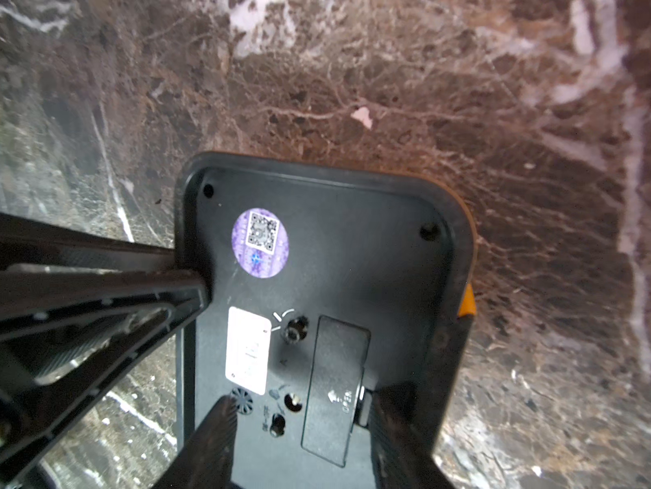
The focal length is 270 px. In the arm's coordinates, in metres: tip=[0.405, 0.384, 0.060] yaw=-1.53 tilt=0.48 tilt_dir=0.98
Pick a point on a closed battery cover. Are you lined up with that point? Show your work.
Closed battery cover: pixel (335, 382)
Where the gripper would land: (309, 393)
Offset right in the image ≈ 0.009 m
Offset up in the image ≈ 0.008 m
Image right, in the arm's axes = (cos(yaw), sin(yaw)) = (cos(-1.53), sin(-1.53)) = (0.041, -0.999)
Image up, in the arm's axes = (-sin(yaw), cos(yaw)) = (0.999, 0.041)
Move = offset right × image right + offset up × image up = 0.009 × (0.041, -0.999) + 0.008 × (0.999, 0.041) = (0.008, -0.009) m
New position = tip + move = (0.405, 0.384) + (0.008, -0.009) = (0.413, 0.375) m
Length of the move = √(0.008² + (-0.009)²) = 0.012 m
Lined up (within 0.02 m)? 0.012 < 0.02, so yes
